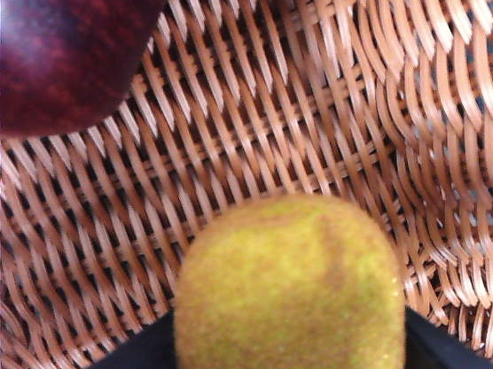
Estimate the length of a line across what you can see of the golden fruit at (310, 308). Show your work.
Real span ≈ 5.0 cm
Edge pixels: (175, 308), (404, 308)
Apparent span = 404 - 175 = 229 px
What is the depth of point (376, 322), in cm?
8.3
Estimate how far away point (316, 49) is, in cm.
12.0
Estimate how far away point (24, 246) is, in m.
0.123
